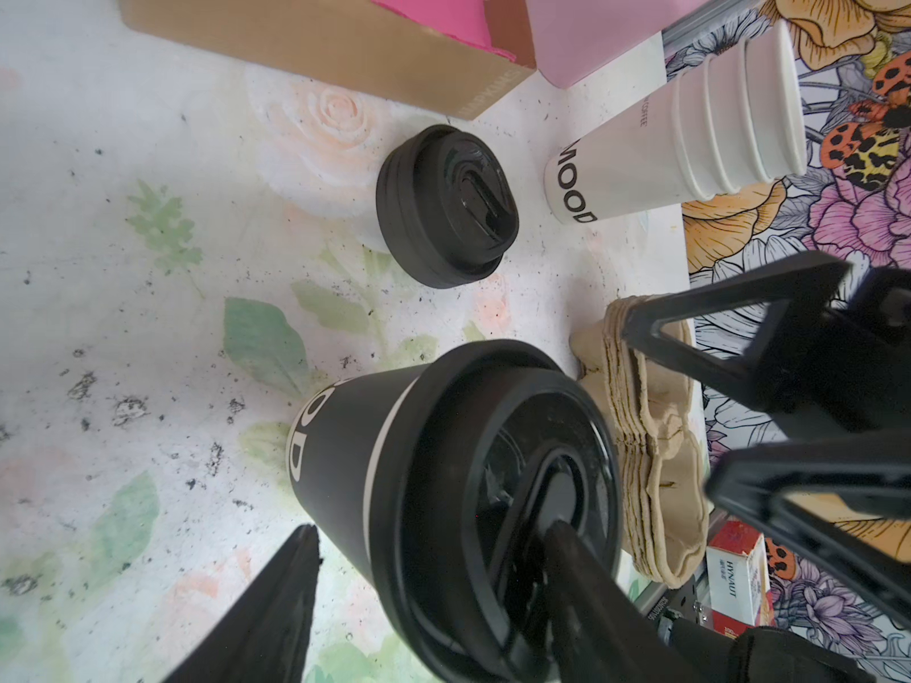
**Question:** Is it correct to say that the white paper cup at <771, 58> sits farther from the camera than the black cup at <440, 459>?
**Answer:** yes

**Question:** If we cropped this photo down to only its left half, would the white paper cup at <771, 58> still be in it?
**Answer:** no

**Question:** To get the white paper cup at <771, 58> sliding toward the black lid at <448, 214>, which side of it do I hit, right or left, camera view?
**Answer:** right

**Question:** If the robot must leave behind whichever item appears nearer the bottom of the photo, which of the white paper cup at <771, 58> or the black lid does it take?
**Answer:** the white paper cup

